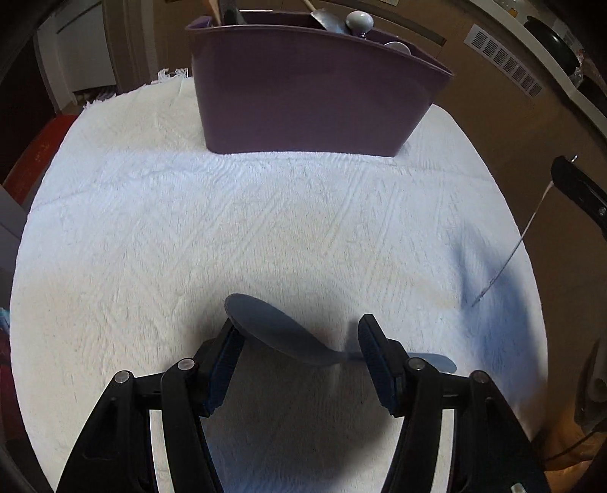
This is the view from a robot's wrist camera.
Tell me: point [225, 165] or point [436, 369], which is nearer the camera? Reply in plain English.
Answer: Of point [436, 369] and point [225, 165], the one nearer the lens is point [436, 369].
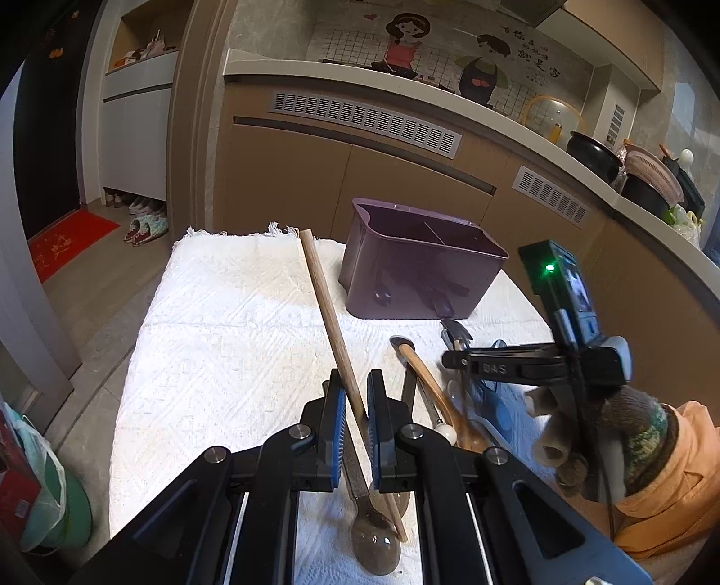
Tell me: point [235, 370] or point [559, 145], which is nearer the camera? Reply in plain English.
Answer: Of point [559, 145] and point [235, 370], the one nearer the lens is point [235, 370].
